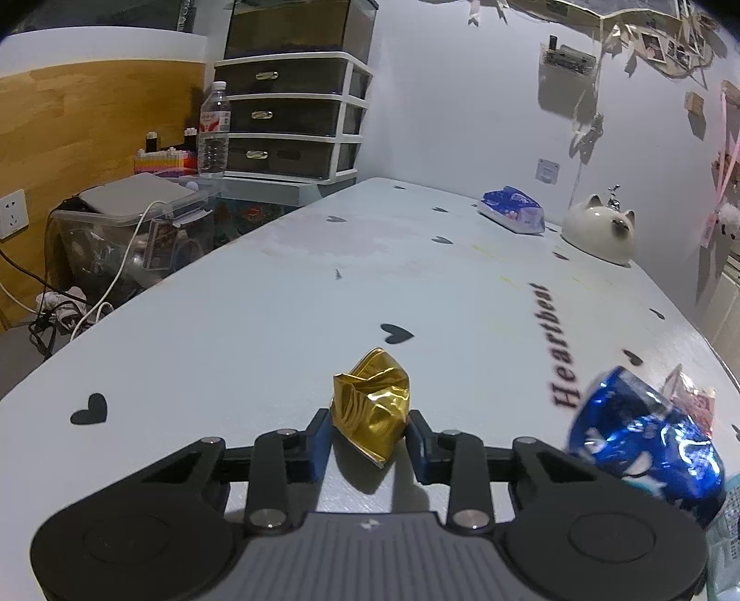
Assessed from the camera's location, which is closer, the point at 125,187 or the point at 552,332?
the point at 552,332

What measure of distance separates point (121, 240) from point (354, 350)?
49.9 centimetres

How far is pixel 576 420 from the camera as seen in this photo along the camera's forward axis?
0.153 m

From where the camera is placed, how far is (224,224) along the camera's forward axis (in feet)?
2.174

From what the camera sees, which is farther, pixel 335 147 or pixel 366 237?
pixel 335 147

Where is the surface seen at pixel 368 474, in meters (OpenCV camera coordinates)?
(0.000, 0.064, 0.156)

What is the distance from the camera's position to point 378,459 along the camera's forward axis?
0.143m

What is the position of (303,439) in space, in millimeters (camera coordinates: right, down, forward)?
(-22, 33, 108)

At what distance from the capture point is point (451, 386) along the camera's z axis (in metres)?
0.216

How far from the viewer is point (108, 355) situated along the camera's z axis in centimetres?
18.9

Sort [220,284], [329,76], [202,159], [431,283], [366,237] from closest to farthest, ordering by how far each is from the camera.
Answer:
[220,284], [431,283], [366,237], [329,76], [202,159]

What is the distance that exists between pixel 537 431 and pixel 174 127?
1.105 meters

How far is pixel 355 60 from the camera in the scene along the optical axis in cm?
55.1

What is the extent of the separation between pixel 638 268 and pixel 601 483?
0.813m

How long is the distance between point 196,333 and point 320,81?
0.606 meters

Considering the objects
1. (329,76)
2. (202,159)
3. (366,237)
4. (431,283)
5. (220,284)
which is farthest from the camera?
(202,159)

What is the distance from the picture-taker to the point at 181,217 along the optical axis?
515 mm

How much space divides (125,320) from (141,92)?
83.5cm

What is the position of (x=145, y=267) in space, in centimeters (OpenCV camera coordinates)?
(-39.0, -12.4, 50.4)

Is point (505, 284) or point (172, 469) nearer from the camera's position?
point (172, 469)

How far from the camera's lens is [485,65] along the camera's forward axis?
59.8 cm

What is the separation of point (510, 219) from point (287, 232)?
1.345 feet

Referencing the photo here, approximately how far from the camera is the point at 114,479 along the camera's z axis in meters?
0.123
